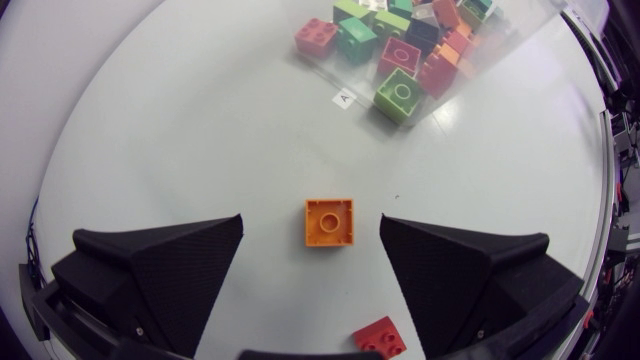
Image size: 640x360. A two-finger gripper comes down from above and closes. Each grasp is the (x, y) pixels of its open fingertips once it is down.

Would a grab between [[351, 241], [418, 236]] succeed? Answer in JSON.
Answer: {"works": false, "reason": "finger_hits_object"}

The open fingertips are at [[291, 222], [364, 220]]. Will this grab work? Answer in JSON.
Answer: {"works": true}

